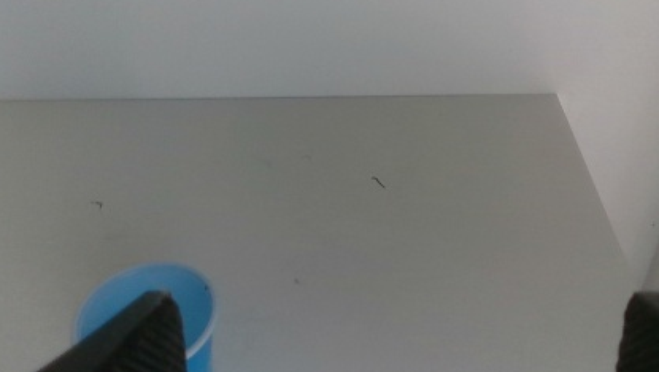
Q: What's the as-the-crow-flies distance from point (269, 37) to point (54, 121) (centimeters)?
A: 19.9 cm.
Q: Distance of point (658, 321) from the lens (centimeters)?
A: 10.3 cm.
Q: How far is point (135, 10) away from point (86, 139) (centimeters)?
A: 11.6 cm.
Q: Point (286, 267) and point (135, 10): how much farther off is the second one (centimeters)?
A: 9.9 cm.
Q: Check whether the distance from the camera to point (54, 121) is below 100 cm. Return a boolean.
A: True
